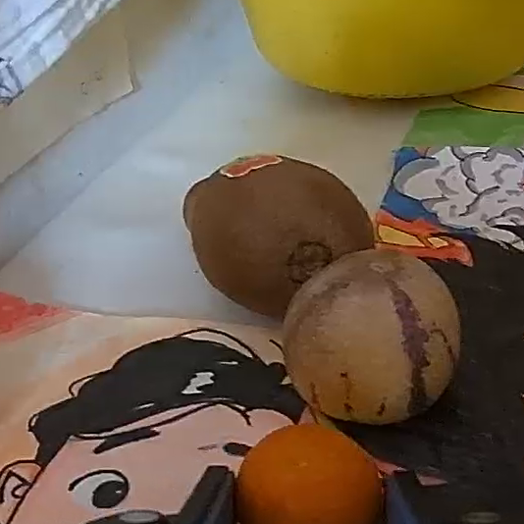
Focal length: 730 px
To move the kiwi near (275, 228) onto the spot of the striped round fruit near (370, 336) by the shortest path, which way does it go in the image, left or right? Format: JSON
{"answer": "right"}
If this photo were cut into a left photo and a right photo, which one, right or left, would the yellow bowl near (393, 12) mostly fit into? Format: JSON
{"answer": "right"}
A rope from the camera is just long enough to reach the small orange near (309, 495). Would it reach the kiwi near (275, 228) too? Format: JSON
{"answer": "no"}
